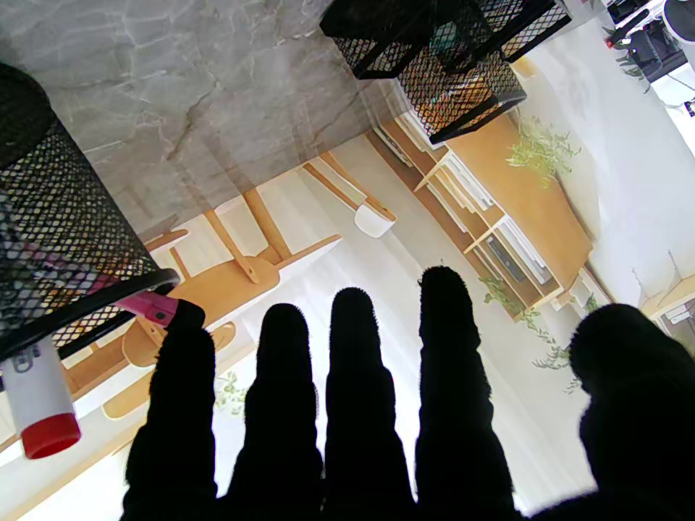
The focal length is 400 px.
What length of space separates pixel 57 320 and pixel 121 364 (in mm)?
332

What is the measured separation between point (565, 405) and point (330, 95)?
47.1 cm

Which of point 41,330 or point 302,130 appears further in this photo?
point 302,130

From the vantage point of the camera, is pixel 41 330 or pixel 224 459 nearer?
pixel 41 330

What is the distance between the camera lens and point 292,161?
49.3 cm

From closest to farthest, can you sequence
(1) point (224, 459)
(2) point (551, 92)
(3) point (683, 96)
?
(1) point (224, 459) < (2) point (551, 92) < (3) point (683, 96)

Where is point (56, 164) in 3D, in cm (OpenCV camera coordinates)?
(-11.4, -3.8, 16.2)

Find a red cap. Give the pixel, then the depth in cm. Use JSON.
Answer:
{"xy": [51, 437], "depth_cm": 11.5}

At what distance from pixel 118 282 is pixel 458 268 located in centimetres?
44.3

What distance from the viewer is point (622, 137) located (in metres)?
0.72

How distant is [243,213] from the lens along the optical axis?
1.608 feet

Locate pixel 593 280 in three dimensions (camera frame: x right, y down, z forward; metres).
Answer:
(0.397, 0.032, 0.610)

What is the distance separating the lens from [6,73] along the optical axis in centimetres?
15.3

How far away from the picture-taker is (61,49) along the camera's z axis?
160mm

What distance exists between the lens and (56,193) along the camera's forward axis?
0.16 metres

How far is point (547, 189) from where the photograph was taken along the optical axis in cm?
63.1

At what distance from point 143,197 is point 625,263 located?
2.408ft

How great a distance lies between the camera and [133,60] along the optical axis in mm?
187
